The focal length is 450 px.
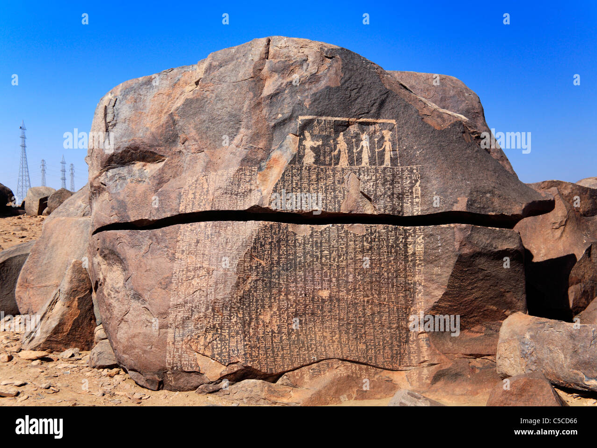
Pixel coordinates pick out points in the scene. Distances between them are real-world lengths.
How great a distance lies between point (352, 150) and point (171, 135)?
1.84 m

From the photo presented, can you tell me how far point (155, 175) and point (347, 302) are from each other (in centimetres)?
227

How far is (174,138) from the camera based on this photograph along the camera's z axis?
4557 mm

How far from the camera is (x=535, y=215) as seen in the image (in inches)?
182

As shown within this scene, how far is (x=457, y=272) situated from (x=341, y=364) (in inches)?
53.9

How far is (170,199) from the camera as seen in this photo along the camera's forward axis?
437 centimetres

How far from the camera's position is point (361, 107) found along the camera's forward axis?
14.7 ft

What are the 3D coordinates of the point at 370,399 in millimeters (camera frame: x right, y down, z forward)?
(632, 1537, 3950)

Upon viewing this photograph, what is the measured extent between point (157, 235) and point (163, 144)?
3.09ft

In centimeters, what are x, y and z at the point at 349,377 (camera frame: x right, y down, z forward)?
(46, 136, 402)

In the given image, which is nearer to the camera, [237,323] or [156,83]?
[237,323]

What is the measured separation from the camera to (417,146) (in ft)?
14.5

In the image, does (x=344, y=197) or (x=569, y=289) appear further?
(x=569, y=289)

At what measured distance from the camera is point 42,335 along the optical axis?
4792 millimetres

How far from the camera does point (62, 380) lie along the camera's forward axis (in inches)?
165

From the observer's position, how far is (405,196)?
14.2 ft

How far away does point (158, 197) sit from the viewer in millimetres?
4423

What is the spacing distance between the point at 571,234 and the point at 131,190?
17.1ft

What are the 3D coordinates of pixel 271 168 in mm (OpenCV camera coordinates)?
(-262, -538, 4331)

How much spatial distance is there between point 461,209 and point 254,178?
6.47 ft

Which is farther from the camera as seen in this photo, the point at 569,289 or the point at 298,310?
the point at 569,289
